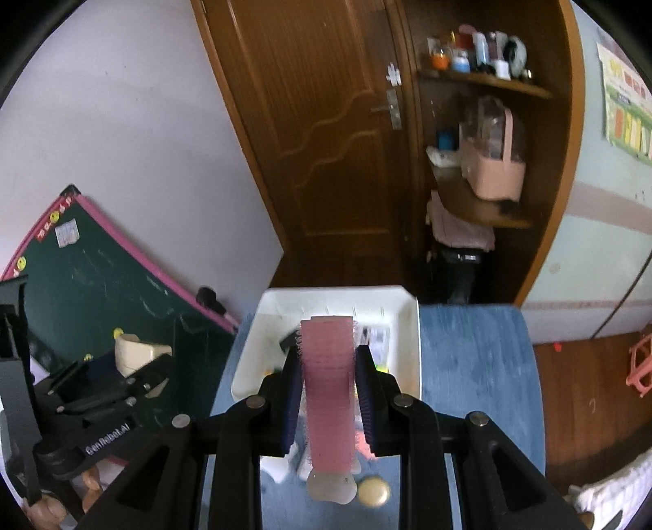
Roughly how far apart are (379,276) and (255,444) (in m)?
1.437

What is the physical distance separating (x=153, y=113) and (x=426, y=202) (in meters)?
1.303

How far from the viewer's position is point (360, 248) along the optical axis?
1552 mm

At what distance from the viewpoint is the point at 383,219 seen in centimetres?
135.0

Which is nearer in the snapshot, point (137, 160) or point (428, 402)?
point (428, 402)

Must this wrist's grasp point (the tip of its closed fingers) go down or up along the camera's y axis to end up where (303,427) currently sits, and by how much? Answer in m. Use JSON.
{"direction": "down", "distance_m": 0.213}

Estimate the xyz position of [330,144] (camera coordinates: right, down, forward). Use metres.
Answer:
(0.002, -0.687, 1.070)

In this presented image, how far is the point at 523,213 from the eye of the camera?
58.6cm

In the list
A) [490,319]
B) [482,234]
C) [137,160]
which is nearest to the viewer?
[490,319]

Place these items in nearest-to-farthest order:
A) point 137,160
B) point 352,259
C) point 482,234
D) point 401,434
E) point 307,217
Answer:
point 401,434, point 137,160, point 482,234, point 307,217, point 352,259

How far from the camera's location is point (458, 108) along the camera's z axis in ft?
2.511

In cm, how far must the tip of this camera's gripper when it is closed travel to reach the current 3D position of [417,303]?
33.2

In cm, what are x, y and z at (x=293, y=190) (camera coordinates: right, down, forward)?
(-20.3, -53.7, 131.2)

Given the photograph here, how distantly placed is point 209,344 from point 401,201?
1.116 metres

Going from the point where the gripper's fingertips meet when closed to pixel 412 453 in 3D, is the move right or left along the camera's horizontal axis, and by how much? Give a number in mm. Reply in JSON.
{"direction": "right", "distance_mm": 20}

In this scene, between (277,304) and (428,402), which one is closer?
(428,402)

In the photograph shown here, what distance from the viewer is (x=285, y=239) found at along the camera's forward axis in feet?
5.250

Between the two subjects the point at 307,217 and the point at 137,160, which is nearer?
the point at 137,160

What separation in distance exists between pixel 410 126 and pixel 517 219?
2.072 ft

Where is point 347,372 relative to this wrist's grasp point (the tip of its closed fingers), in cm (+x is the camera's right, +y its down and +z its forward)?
(0.6, -0.1, -2.8)

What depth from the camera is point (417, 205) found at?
1208 mm

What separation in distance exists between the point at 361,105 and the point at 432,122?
12.64 inches

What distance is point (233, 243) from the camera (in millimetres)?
1146

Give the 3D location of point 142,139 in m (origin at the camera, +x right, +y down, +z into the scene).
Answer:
(-0.636, -0.503, 0.558)

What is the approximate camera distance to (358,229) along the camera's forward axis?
4.726ft

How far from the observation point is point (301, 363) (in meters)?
0.105

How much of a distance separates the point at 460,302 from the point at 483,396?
909 millimetres
